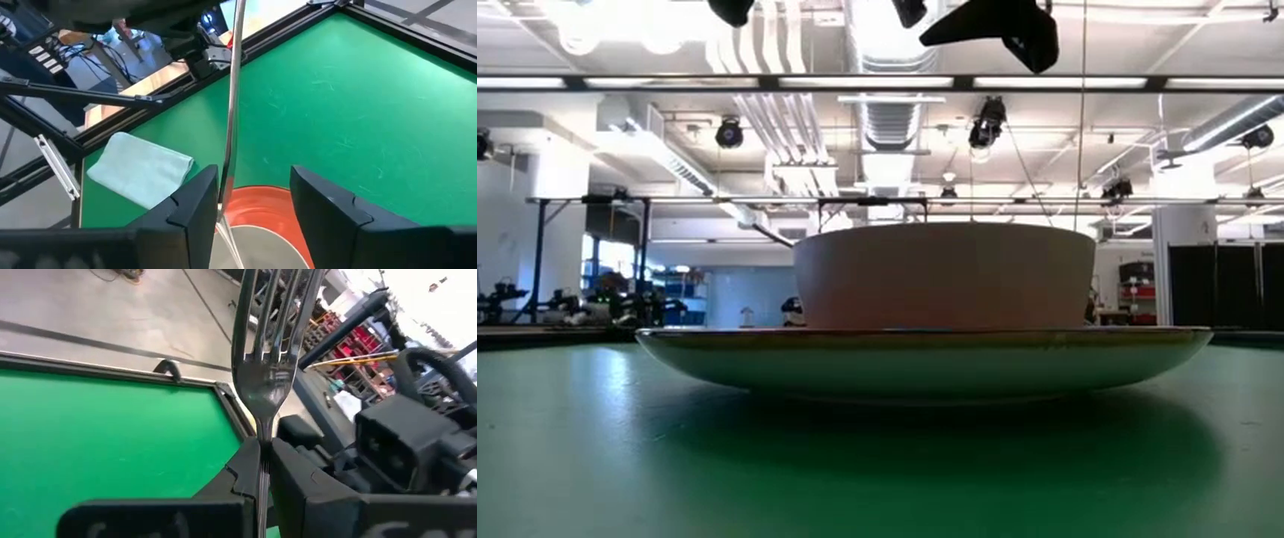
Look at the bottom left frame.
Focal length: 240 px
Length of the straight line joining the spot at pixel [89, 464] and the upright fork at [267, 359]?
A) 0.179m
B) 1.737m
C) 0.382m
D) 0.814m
C
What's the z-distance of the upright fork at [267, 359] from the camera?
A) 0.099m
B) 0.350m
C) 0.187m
A
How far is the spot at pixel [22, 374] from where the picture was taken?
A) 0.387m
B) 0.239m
A
